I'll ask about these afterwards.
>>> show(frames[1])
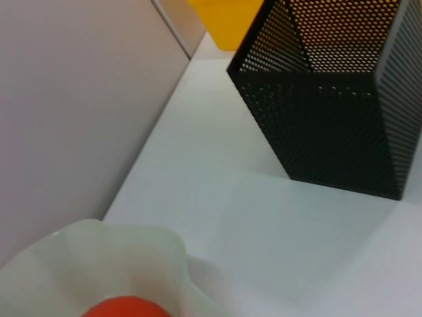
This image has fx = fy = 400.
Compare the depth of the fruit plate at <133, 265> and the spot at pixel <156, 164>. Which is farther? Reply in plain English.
The spot at pixel <156, 164>.
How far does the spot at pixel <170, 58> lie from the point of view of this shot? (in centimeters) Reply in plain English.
Depth: 38 cm.
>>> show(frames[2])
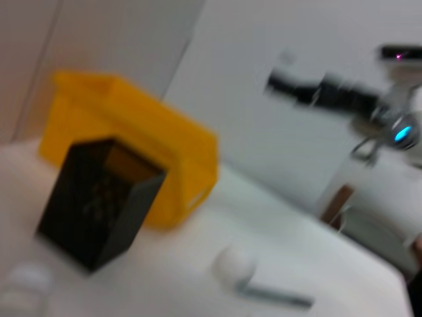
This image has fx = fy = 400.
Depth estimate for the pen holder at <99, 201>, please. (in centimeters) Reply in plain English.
Roughly 36 cm.
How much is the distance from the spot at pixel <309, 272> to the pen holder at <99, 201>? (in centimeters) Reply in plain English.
~37 cm
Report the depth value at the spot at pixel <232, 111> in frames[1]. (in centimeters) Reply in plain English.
34 cm, roughly.
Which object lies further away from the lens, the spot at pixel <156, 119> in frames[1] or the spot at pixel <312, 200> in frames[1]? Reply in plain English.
The farther one is the spot at pixel <156, 119> in frames[1].
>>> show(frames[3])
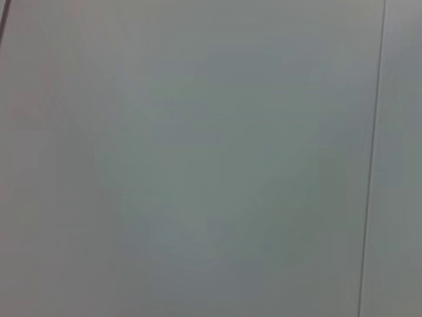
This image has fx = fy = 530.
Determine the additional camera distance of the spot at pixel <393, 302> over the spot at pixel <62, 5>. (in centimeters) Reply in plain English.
The spot at pixel <393, 302> is farther by 19 cm.
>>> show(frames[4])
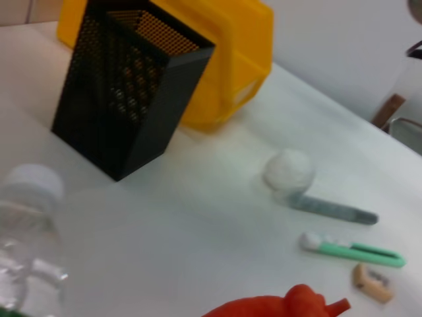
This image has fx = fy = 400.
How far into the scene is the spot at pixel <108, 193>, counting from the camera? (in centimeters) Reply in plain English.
Depth: 30 cm.
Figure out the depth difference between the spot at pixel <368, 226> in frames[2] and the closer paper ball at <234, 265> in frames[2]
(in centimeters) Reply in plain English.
Around 174 cm deeper.
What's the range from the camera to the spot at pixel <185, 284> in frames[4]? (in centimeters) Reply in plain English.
Close to 27 cm.
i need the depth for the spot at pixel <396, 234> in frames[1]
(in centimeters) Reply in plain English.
I'd say 23 cm.
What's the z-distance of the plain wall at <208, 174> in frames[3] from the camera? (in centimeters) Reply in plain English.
Roughly 45 cm.
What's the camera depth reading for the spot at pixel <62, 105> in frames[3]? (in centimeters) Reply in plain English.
Around 39 cm.
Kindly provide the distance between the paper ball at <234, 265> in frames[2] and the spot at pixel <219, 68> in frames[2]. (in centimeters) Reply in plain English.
Somewhere around 52 cm.
